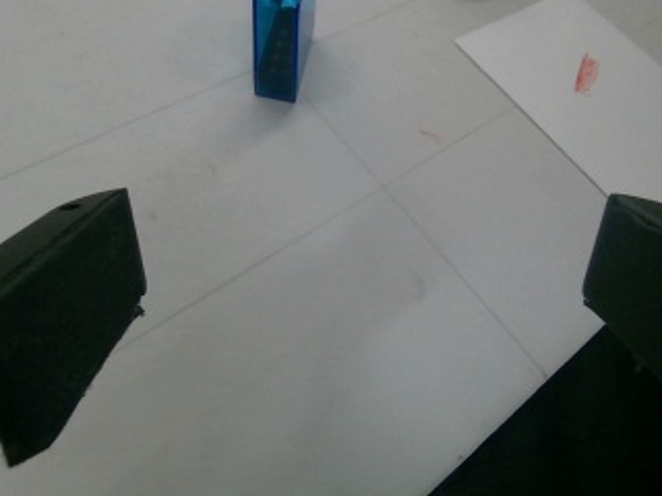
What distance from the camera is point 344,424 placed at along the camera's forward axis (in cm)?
15.9

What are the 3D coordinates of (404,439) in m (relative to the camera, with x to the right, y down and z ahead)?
(0.026, 0.068, 0.160)

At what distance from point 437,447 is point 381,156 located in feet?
0.419

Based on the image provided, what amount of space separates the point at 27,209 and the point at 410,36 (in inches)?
8.27

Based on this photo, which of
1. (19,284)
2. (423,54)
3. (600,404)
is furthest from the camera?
(423,54)

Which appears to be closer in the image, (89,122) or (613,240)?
(613,240)

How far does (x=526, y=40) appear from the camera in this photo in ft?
0.860

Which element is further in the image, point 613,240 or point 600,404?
point 600,404

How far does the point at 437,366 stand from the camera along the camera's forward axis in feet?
0.567

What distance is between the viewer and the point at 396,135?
219 millimetres

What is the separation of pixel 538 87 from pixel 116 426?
25.8 centimetres

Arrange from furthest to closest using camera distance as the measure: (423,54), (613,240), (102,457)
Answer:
(423,54), (102,457), (613,240)

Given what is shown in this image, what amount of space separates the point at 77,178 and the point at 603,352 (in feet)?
0.768

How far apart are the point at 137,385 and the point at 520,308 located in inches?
6.00

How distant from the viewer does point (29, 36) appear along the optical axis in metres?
0.217

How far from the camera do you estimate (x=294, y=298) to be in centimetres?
17.7

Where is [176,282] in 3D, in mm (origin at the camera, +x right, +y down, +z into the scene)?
(-60, 13, 173)

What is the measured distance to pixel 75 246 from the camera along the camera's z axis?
68 millimetres

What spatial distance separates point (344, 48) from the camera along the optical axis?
0.791 ft

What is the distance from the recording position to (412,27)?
0.255 m

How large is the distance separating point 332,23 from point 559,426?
227mm

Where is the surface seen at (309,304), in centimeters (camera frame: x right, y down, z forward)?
(-0.8, 2.2, 17.7)

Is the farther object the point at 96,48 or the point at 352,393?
the point at 96,48
